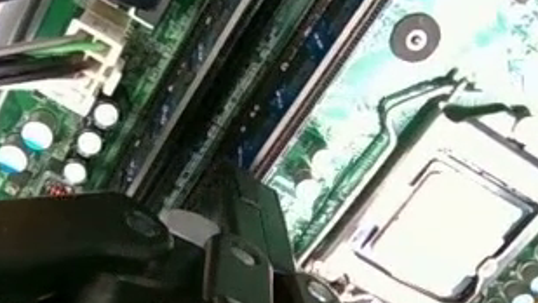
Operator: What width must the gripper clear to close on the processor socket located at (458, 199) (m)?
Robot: Around 0.055m
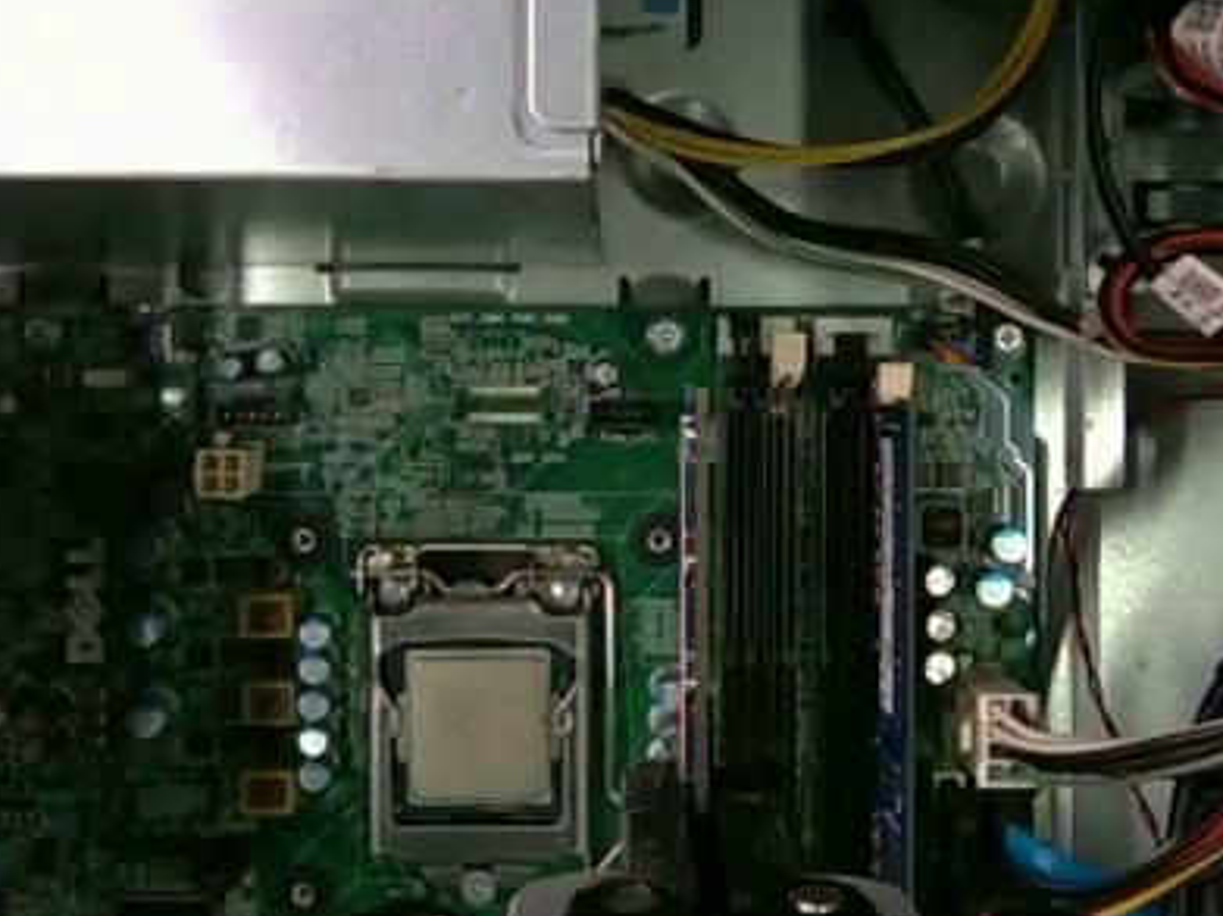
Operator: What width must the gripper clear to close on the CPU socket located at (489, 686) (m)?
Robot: Around 0.048m
